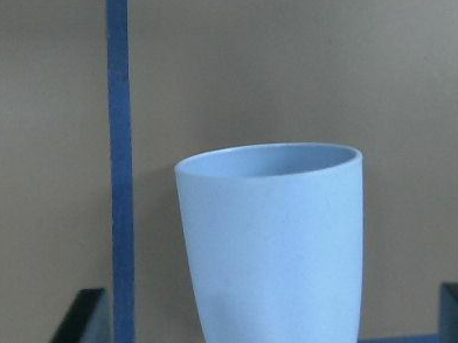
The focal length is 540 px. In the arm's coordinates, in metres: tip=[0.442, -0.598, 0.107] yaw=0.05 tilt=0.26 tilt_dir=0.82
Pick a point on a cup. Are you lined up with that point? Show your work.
Cup: pixel (272, 211)
Spot straight below the gripper: (238, 261)
Error right in the image: about 0.011 m
Error up in the image: about 0.020 m
Image right, in the arm's axes = (cos(yaw), sin(yaw)) = (cos(0.05), sin(0.05)) = (0.999, 0.050)
Image up, in the arm's axes = (-sin(yaw), cos(yaw)) = (-0.050, 0.999)
Move = error right * image right + error up * image up = 0.011 * (0.999, 0.050) + 0.020 * (-0.050, 0.999) = (0.010, 0.021) m
New position = tip + move = (0.442, -0.598) + (0.010, 0.021) = (0.452, -0.577) m
Length of the move = sqrt(0.010^2 + 0.021^2) = 0.023 m
Lined up (within 0.02 m)? 0.023 >= 0.02, so no
